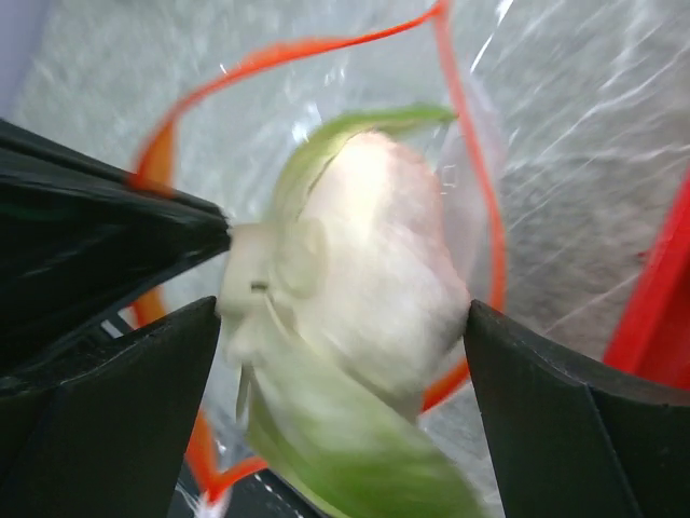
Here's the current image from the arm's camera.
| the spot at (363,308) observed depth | 11.9 centimeters |
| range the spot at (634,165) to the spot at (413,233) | 23.8 centimeters |
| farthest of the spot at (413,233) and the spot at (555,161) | the spot at (555,161) |
